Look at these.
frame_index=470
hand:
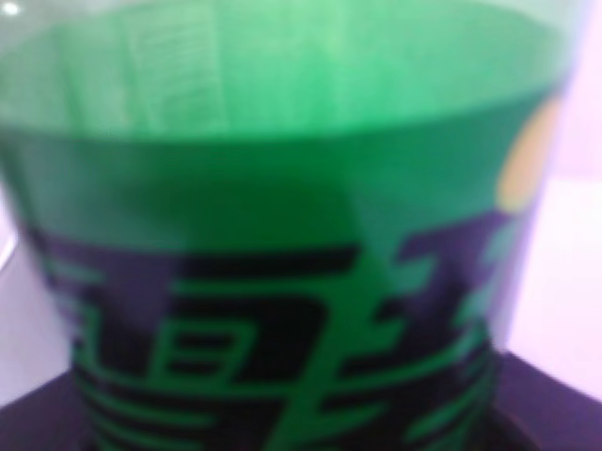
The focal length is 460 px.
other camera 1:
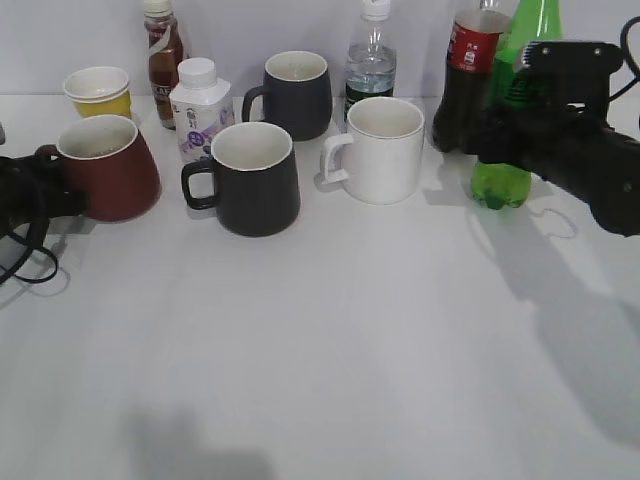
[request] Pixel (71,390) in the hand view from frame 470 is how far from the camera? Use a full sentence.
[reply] Measured from the camera, pixel (71,390) in the hand view from frame 470 is 7 cm away.
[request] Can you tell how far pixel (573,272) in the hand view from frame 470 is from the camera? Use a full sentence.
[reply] Pixel (573,272) in the hand view from frame 470 lies at roughly 21 cm from the camera.
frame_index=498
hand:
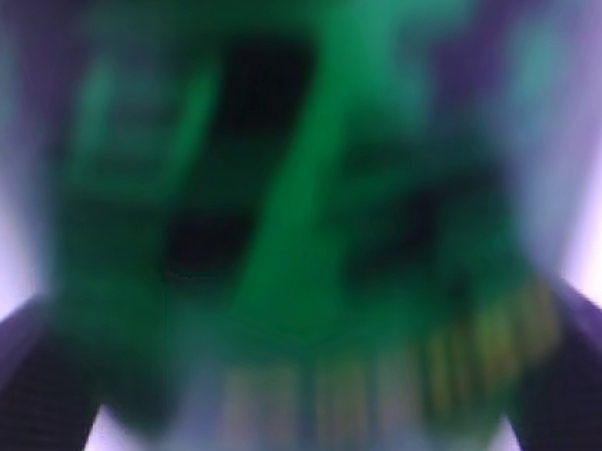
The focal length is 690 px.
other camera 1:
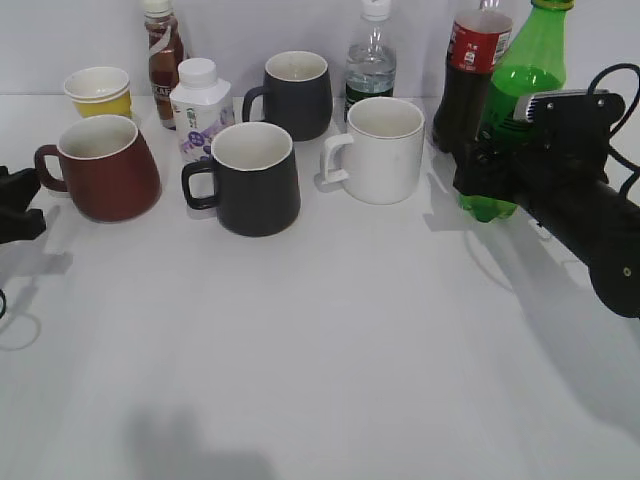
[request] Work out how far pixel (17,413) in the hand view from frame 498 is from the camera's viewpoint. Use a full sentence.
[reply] From the look of it, pixel (17,413) in the hand view from frame 498 is 9 cm from the camera.
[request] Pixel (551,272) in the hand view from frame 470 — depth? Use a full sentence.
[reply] In camera coordinates, pixel (551,272) in the hand view from frame 470 has a depth of 21 cm.
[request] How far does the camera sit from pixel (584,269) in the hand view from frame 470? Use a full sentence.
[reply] The estimated depth of pixel (584,269) in the hand view from frame 470 from the camera is 21 cm.
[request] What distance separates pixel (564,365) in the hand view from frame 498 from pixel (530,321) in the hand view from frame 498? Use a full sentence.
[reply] A straight line from pixel (564,365) in the hand view from frame 498 to pixel (530,321) in the hand view from frame 498 would be 1 cm long.
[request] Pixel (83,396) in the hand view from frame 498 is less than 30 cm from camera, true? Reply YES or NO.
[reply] YES
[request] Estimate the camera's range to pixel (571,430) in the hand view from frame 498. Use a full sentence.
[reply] The distance from the camera to pixel (571,430) in the hand view from frame 498 comes out to 10 cm.
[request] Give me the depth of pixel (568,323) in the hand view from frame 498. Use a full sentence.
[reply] Pixel (568,323) in the hand view from frame 498 lies at roughly 10 cm from the camera.
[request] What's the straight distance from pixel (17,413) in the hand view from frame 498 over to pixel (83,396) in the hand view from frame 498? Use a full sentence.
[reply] Pixel (17,413) in the hand view from frame 498 and pixel (83,396) in the hand view from frame 498 are 2 cm apart.
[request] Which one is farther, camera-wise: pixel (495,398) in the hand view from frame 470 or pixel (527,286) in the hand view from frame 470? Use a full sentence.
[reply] Between pixel (495,398) in the hand view from frame 470 and pixel (527,286) in the hand view from frame 470, the object deeper in the scene is pixel (527,286) in the hand view from frame 470.
